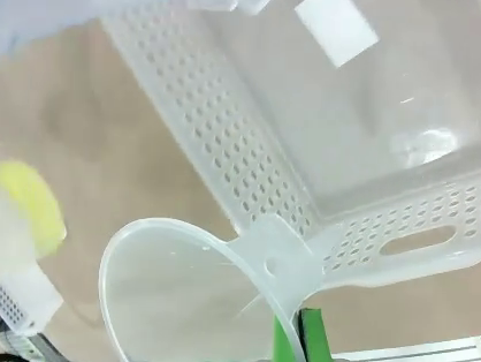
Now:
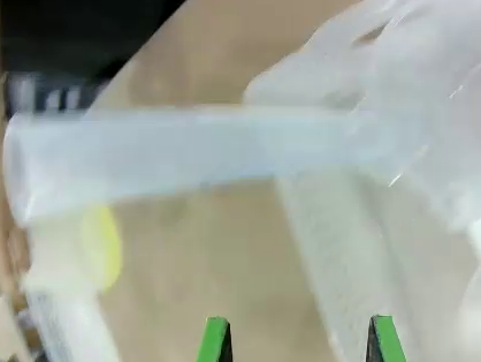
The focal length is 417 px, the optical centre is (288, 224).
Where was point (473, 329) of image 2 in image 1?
[344, 140]
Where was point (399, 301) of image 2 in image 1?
[266, 132]
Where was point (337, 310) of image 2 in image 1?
[196, 152]
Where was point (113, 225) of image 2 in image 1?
[2, 159]
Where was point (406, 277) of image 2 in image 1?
[265, 106]
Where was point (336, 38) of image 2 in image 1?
out of view
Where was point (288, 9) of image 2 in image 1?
out of view
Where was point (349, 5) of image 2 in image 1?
out of view
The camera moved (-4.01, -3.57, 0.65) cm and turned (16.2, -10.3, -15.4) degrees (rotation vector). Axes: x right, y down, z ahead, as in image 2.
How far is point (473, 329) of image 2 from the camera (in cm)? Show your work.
Match in image 1: (344, 140)
Lens distortion: too large to triangulate
Depth ≈ 28.3 cm
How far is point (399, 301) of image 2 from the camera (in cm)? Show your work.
Match in image 1: (266, 132)
Lens distortion: too large to triangulate
Depth ≈ 31.7 cm
